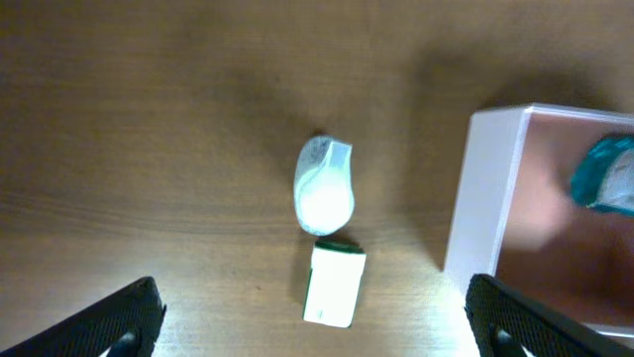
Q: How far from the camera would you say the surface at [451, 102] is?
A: 35.4 cm
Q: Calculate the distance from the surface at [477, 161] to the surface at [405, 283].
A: 16.4 cm
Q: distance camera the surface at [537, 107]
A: 26.4 cm
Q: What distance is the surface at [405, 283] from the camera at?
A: 38.3 cm
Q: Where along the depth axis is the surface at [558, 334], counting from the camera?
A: 6.1 cm
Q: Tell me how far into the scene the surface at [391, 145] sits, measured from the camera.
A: 36.1 cm
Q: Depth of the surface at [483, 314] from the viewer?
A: 8.7 cm
